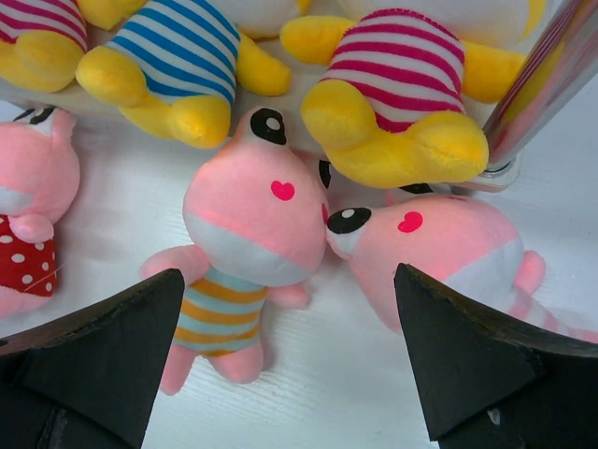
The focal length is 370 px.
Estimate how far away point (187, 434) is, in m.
0.31
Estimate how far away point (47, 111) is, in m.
0.32
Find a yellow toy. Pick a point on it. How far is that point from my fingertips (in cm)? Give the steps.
Where the fingertips would meet: pixel (287, 275), depth ~ 14.9 cm
Yellow toy: pixel (171, 67), depth ~ 21.9 cm
Ahead = object depth - fingertip depth = 21.9 - 14.9 = 7.0 cm
Right of the fingertips ~ -7.2 cm
Down from the fingertips ~ -11.4 cm
Straight-line distance = sqrt(ahead**2 + right**2 + down**2) = sqrt(7.0**2 + (-7.2)**2 + (-11.4)**2) = 15.2 cm
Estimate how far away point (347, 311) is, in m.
0.30
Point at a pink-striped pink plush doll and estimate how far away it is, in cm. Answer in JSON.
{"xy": [254, 210], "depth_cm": 22.2}
